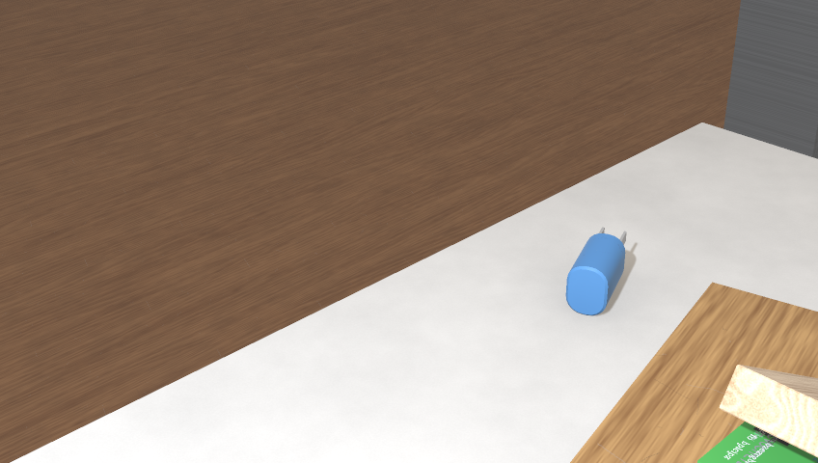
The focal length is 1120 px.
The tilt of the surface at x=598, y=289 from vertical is 0°.
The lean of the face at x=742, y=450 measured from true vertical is 90°.
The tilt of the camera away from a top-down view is 62°.
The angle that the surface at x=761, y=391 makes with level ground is 59°.
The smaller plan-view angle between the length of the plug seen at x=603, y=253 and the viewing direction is 23°.
